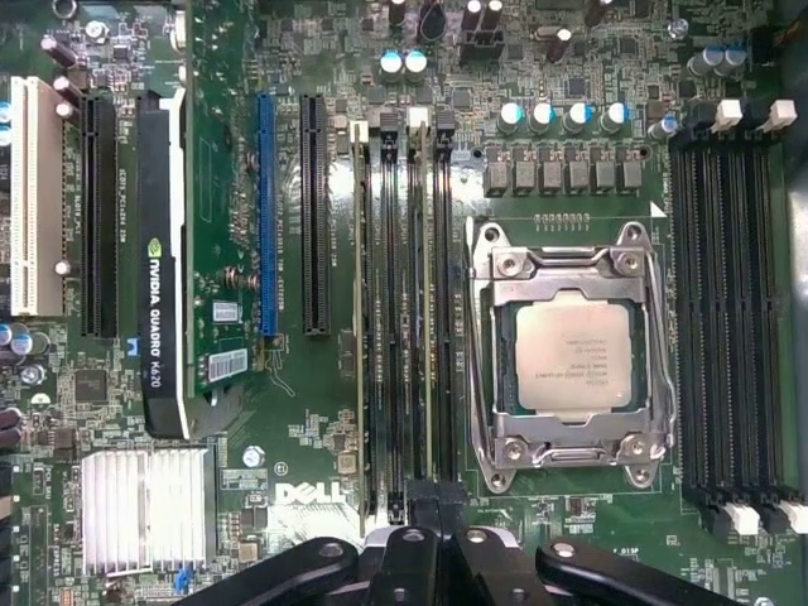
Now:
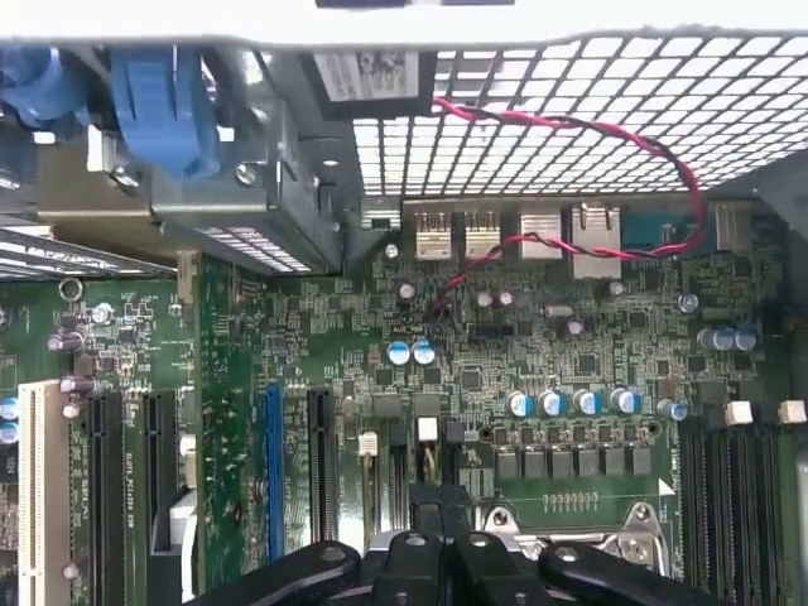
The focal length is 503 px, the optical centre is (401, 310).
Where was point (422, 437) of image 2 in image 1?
[413, 124]
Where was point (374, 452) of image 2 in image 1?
[364, 139]
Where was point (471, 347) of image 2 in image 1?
[462, 70]
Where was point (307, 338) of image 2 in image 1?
[300, 59]
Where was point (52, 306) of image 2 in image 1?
[46, 24]
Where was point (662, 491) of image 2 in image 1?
[654, 214]
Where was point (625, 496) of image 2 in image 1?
[617, 218]
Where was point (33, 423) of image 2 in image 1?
[26, 119]
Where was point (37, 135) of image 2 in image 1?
out of view
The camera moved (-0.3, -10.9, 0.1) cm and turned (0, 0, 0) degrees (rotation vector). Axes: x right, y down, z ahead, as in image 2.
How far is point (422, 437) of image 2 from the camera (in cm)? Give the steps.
Match in image 1: (413, 124)
Lens distortion: small
Without the rotation = (413, 124) rotated by (0, 0, 0) degrees = (413, 124)
Shift in y = 124 - 437 = -313 px
Pixels from centre = 124 - 310 = -186 px
Depth = (focal length * move down - pixels from centre * move ahead) / shift = (503 * (-10.9) - (-186) * 0.1) / (-313) = (-5482.7 - (-18.6)) / (-313) = -5464.1 / (-313) = 17.5 cm
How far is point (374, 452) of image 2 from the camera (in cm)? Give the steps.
Match in image 1: (364, 139)
Lens distortion: small
Without the rotation = (364, 139) rotated by (0, 0, 0) degrees = (364, 139)
Shift in y = 139 - 452 = -313 px
Pixels from centre = 139 - 310 = -171 px
Depth = (focal length * move down - pixels from centre * move ahead) / shift = (503 * (-10.9) - (-171) * 0.1) / (-313) = (-5482.7 - (-17.1)) / (-313) = -5465.6 / (-313) = 17.5 cm
